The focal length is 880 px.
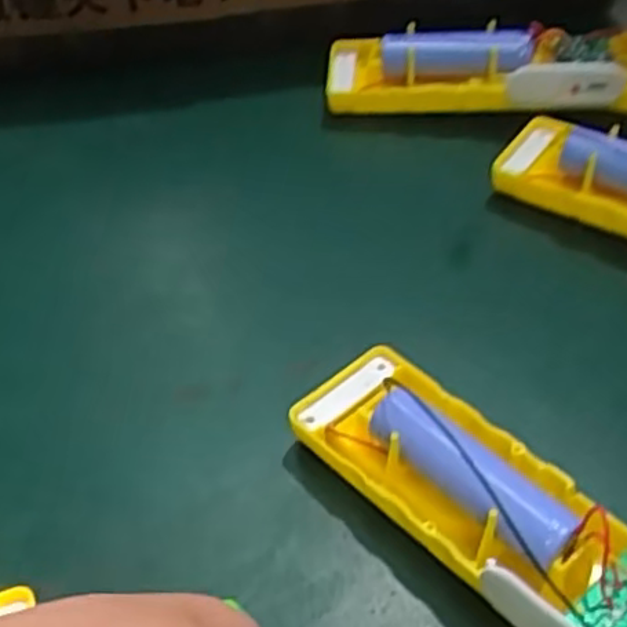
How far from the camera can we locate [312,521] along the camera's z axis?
0.866 ft

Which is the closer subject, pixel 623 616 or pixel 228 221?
pixel 623 616

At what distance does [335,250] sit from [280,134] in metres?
0.074

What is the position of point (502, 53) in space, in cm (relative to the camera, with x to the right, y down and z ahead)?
(7.9, -11.0, 37.1)

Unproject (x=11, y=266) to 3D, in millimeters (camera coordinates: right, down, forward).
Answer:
(-118, -18, 344)

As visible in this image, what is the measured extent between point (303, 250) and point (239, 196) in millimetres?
38

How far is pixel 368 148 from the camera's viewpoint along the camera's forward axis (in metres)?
0.379

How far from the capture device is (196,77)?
0.414 metres

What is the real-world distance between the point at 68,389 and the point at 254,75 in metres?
0.189

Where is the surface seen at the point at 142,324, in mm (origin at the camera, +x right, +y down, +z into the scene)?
(-62, 4, 317)

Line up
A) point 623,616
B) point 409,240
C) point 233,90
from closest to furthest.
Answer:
point 623,616
point 409,240
point 233,90

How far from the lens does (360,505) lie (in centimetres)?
26.4

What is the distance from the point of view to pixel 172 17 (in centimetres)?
40.7

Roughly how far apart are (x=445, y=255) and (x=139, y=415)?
130 mm

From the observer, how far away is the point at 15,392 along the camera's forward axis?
299 mm

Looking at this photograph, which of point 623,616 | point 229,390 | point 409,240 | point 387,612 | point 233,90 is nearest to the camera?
point 623,616

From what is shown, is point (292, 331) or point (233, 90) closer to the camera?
point (292, 331)

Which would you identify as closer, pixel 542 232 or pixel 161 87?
pixel 542 232

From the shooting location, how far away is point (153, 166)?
36.8cm

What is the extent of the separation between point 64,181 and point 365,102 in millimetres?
133

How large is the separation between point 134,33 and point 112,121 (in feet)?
0.150

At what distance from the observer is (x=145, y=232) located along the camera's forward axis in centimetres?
34.5

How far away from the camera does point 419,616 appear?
0.799 feet
